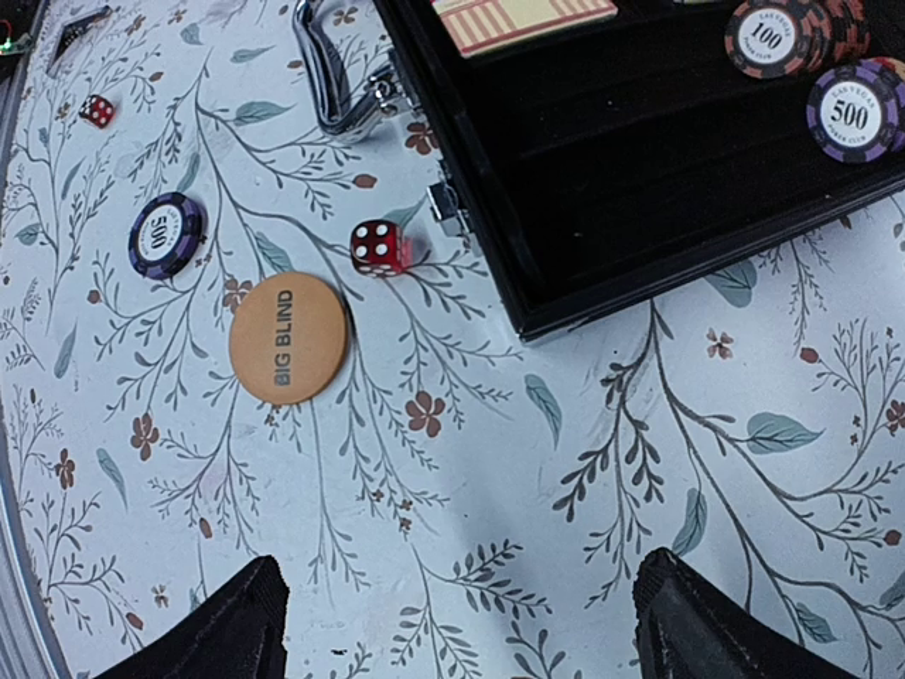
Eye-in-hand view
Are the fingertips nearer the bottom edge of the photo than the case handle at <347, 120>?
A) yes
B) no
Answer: A
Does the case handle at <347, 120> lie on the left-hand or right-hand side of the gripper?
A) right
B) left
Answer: B
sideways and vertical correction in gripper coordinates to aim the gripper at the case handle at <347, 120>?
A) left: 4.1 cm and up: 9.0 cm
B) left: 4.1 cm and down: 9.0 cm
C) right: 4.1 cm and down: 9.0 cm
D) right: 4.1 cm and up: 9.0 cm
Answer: A
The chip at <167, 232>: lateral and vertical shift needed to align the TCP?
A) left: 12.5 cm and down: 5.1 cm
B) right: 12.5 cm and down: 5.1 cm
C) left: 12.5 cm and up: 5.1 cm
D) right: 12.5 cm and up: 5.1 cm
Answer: C
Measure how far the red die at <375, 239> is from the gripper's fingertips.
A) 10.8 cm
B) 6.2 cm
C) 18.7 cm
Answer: A
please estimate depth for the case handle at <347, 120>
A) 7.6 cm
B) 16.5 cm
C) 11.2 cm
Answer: B
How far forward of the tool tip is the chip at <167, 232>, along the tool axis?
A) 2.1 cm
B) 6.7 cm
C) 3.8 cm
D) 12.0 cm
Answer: D
